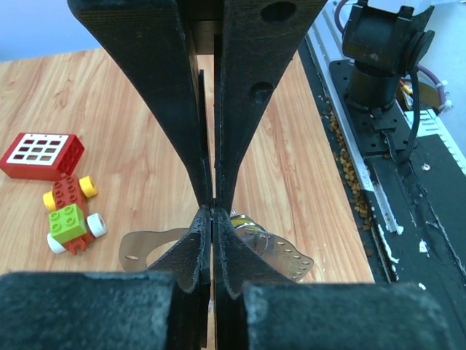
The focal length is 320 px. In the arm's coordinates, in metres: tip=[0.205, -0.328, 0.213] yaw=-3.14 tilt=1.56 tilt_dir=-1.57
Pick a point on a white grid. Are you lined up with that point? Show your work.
White grid: at (37, 149)
Where the gripper would land if lowered vertically: (213, 214)
Gap right in the image ~ -0.280 m
Gap up in the image ~ 0.224 m
Image right, in the arm's axes = (cos(yaw), sin(yaw)) = (cos(-3.14), sin(-3.14)) = (-1.000, -0.002)
Image up, in the arm's axes = (-sin(yaw), cos(yaw)) = (0.002, -1.000)
Move = gap right * image right + gap up * image up = -0.280 * (-1.000, -0.002) + 0.224 * (0.002, -1.000) = (0.280, -0.223) m
New position = tip + move = (0.205, -0.328) + (0.280, -0.223) = (0.485, -0.551) m
Distance to move = sqrt(0.280**2 + (-0.223)**2) = 0.358 m
Lined up (within 0.02 m)? 0.358 >= 0.02, so no
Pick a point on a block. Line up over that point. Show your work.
Block: at (68, 224)
Where the gripper would land if lowered vertically: (213, 214)
Gap right in the image ~ -0.185 m
Gap up in the image ~ 0.090 m (as if seen from straight overhead; perspective puts the point's pixel below the landing spot)
Image right, in the arm's axes = (cos(yaw), sin(yaw)) = (cos(-3.14), sin(-3.14)) = (-1.000, -0.002)
Image up, in the arm's axes = (-sin(yaw), cos(yaw)) = (0.002, -1.000)
Move = gap right * image right + gap up * image up = -0.185 * (-1.000, -0.002) + 0.090 * (0.002, -1.000) = (0.185, -0.090) m
New position = tip + move = (0.205, -0.328) + (0.185, -0.090) = (0.390, -0.418) m
Distance to move = sqrt(0.185**2 + (-0.090)**2) = 0.206 m
Already lined up (within 0.02 m)? 0.206 >= 0.02, so no
